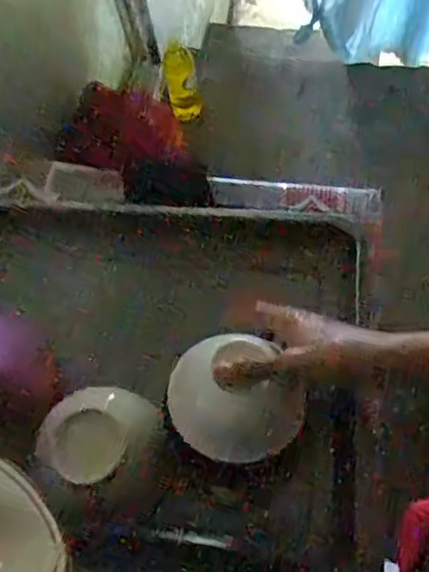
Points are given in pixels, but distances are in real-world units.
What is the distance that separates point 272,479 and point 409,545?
0.098 m

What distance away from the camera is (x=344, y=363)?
43.6 centimetres

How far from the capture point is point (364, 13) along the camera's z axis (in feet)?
5.232

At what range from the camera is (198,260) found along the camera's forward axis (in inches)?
25.44

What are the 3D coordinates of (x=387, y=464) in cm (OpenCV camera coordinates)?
(11.8, 12.1, 41.6)

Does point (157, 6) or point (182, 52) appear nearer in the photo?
point (182, 52)

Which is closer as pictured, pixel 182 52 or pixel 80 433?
pixel 80 433

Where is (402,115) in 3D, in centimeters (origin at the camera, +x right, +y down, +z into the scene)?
(59.4, -53.9, 184.6)

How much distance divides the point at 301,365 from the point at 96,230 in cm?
29.7

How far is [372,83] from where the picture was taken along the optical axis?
1.784 metres

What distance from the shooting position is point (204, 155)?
1805mm

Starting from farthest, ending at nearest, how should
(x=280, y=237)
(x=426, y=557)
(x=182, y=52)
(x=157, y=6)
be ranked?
(x=157, y=6) > (x=182, y=52) > (x=280, y=237) > (x=426, y=557)

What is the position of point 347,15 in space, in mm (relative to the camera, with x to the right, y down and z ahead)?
(366, -749, 1603)

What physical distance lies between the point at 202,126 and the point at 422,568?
1.532m

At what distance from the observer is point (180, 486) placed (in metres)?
0.450

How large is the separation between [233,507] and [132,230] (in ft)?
1.028

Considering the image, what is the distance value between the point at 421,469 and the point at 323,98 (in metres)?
1.612

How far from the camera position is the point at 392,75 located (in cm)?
175.5

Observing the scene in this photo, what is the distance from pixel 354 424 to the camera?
430 mm

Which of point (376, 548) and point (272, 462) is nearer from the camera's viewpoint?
point (376, 548)

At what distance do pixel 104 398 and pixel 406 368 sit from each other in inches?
9.86

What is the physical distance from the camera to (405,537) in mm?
395

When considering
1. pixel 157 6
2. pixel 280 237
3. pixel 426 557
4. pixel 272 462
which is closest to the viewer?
pixel 426 557
